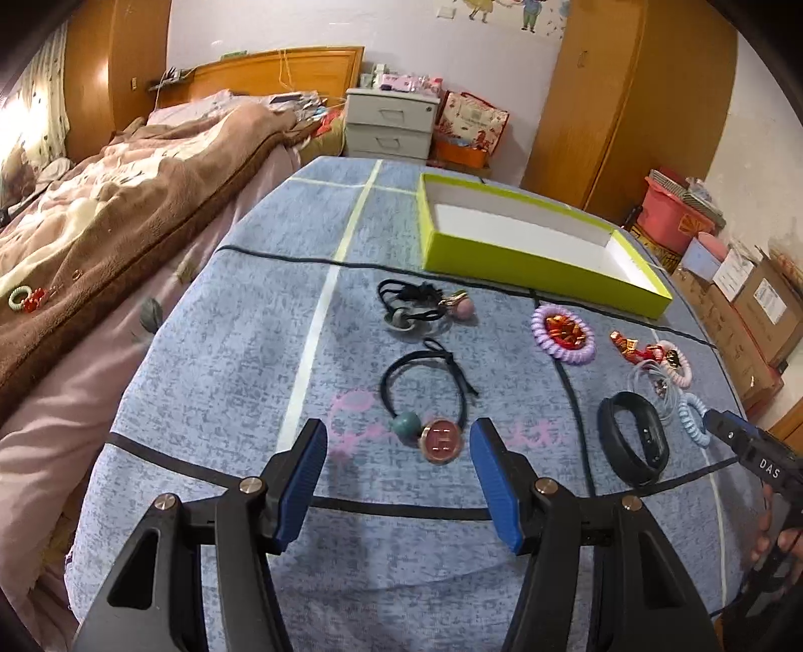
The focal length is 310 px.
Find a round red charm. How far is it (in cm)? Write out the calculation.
Position in the image: (441, 438)
Edges: (431, 462), (451, 421)
Span in pixels = sqrt((451 - 431)**2 + (462 - 421)**2) = 46 px
Actual span ~ 2.1 cm
Depth = focal length * actual span / span in pixels = 310 * 2.1 / 46 = 14.2 cm
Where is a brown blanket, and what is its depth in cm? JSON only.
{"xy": [151, 209], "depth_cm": 37.0}
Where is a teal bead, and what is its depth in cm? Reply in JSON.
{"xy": [408, 426], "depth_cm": 13.6}
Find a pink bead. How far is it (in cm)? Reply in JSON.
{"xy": [464, 311], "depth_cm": 19.0}
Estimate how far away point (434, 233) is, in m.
0.201
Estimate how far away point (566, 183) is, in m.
1.043
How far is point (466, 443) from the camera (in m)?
0.141
